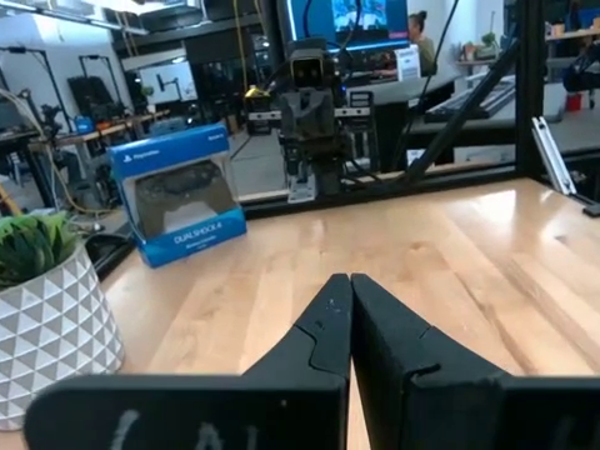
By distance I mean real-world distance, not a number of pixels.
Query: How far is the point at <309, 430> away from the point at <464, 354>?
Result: 4 cm
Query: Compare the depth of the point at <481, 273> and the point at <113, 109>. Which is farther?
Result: the point at <113, 109>
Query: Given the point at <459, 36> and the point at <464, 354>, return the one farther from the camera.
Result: the point at <459, 36>
